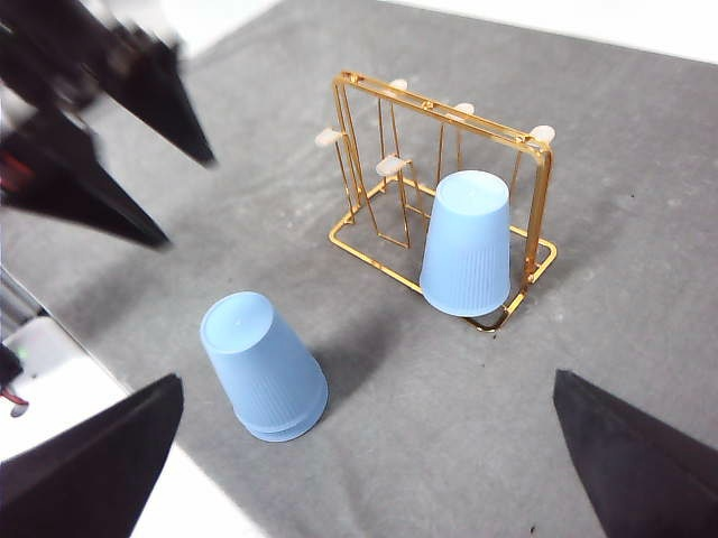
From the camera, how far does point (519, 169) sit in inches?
24.20

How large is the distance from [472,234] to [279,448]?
248 mm

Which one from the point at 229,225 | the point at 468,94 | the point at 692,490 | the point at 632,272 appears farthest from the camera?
the point at 468,94

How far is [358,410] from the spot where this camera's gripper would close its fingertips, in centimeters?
34.5

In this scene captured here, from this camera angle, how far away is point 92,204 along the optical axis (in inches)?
10.29

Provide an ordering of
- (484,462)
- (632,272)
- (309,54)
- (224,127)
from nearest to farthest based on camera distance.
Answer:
(484,462)
(632,272)
(224,127)
(309,54)

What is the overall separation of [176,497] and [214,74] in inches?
28.26

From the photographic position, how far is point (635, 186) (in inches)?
22.26

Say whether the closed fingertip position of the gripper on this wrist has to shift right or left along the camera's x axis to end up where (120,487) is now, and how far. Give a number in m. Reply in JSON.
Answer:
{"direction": "left", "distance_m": 0.048}

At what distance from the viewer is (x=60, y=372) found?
1.759 feet

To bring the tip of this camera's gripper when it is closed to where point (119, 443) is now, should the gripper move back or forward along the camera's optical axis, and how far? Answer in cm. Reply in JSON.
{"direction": "back", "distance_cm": 2.7}

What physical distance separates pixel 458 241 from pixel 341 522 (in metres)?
0.237

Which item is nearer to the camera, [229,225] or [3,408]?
[3,408]

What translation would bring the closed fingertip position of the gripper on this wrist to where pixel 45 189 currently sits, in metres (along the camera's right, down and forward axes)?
(-0.163, -0.069, 0.132)

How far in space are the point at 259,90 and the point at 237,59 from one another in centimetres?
12.6

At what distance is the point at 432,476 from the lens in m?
0.406

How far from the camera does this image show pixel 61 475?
0.081m

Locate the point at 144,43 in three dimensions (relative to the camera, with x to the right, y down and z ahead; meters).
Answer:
(-0.122, -0.123, 0.277)

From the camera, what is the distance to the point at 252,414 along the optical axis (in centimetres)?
41.6

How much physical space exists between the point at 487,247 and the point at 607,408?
0.298 metres

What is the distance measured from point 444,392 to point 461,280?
111mm

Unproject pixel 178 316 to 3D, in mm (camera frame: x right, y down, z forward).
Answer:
(-209, 54, 560)

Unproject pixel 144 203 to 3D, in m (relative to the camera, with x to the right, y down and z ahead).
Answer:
(-0.307, -0.088, 0.698)

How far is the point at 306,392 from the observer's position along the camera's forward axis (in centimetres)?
41.8

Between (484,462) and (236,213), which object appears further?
(236,213)

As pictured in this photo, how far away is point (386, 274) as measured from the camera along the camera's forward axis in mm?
547
